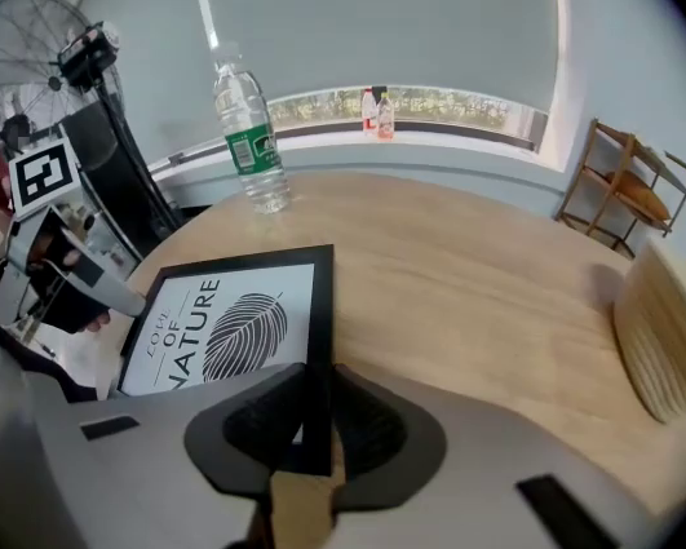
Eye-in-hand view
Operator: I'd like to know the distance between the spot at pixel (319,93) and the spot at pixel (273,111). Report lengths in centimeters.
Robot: 37.1 cm
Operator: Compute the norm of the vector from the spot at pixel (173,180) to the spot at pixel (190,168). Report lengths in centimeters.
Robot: 22.2 cm
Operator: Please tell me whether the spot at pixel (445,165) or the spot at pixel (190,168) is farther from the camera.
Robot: The spot at pixel (190,168)
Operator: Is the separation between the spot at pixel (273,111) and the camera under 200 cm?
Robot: Yes
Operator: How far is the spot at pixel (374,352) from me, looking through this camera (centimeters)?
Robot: 13.4 cm
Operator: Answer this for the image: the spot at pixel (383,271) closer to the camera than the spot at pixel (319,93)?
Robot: Yes
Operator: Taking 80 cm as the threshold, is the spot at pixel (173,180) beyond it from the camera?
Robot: Yes
